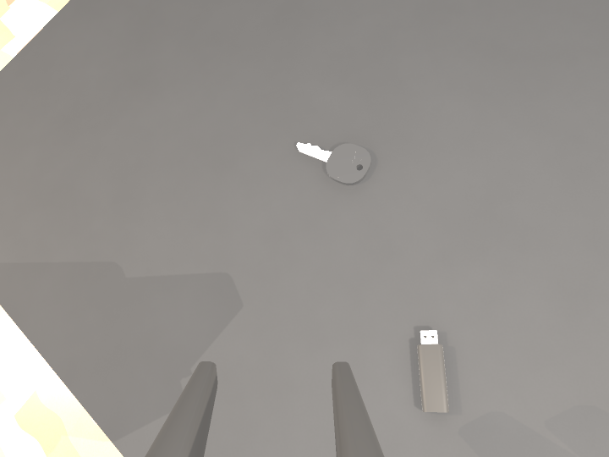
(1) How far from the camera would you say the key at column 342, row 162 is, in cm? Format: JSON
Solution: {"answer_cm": 27.3}
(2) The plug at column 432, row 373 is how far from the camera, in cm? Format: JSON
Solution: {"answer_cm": 21.9}
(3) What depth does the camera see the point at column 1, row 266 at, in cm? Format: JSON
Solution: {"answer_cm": 30.8}
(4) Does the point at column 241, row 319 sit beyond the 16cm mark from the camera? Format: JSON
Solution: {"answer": true}
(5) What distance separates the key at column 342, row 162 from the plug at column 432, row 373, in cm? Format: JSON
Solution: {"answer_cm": 12.8}
